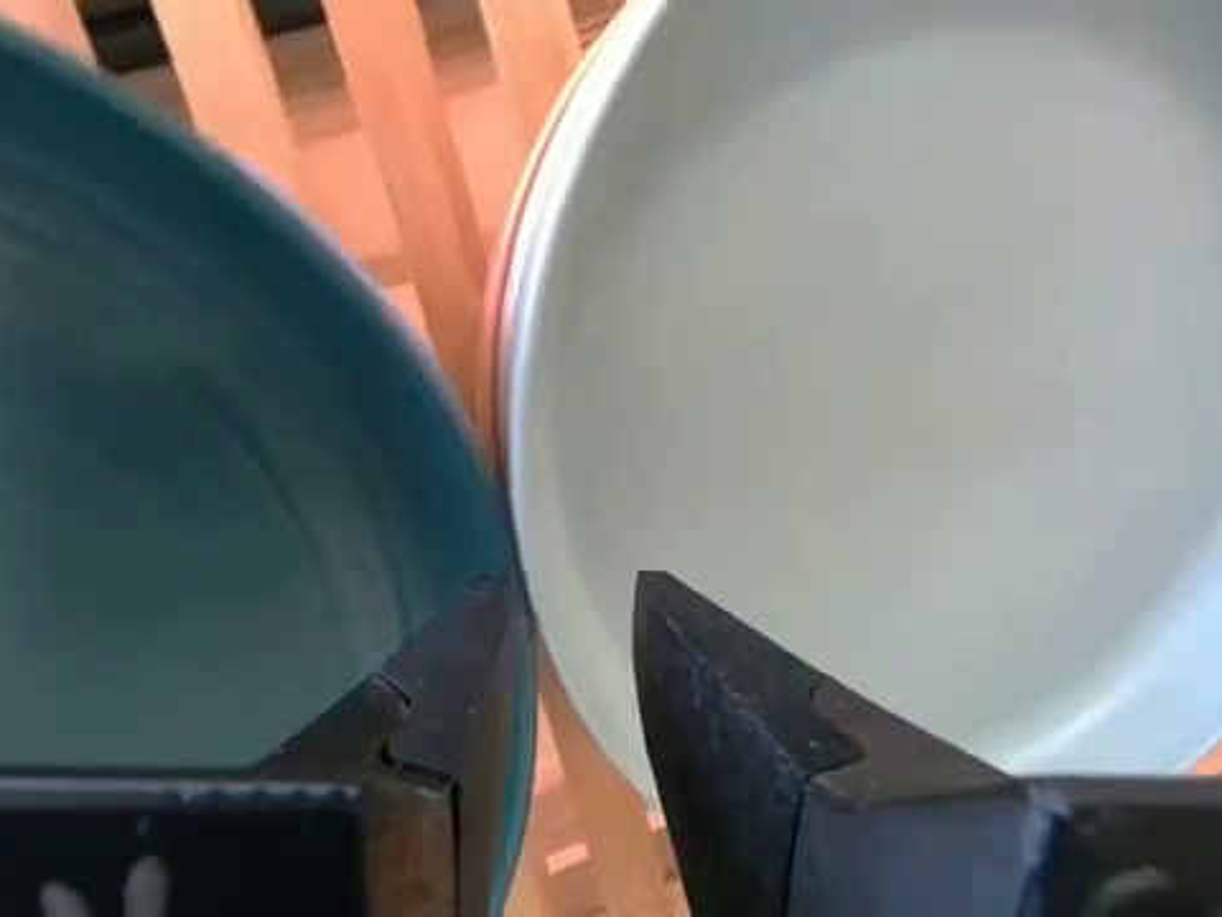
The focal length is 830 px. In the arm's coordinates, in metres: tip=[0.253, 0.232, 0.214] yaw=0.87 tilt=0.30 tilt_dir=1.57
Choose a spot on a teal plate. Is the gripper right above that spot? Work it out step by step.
Teal plate: pixel (110, 416)
Going straight down, the gripper lands at: (544, 568)
Gap right in the picture ≈ -0.063 m
Gap up in the picture ≈ 0.024 m
Picture right, in the arm's axes = (cos(yaw), sin(yaw)) = (cos(0.87), sin(0.87)) = (0.645, 0.764)
Picture up, in the arm's axes = (-sin(yaw), cos(yaw)) = (-0.764, 0.645)
Move = gap right · picture right + gap up · picture up = -0.063 · (0.645, 0.764) + 0.024 · (-0.764, 0.645) = (-0.059, -0.033) m
New position = tip + move = (0.253, 0.232) + (-0.059, -0.033) = (0.194, 0.199) m
Length of the move = √((-0.059)² + (-0.033)²) = 0.068 m
Lined up (within 0.02 m)? 0.068 ≥ 0.02, so no
